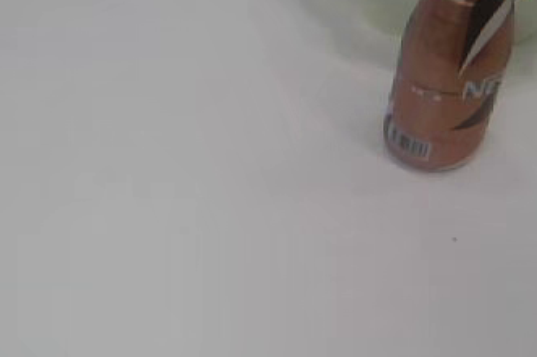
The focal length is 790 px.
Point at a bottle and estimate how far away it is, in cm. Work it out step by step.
Location: (456, 49)
Edge pixels: (406, 32), (510, 55)
Span in the image = √((510 − 406)² + (55 − 32)²) = 107 px
Real span ≈ 5.5 cm
Distance from the camera = focal length × real span ÷ span in the image = 790 × 5.5 ÷ 107 = 40.6 cm
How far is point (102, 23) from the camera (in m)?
0.588
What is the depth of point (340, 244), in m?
0.453
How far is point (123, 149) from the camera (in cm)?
50.7
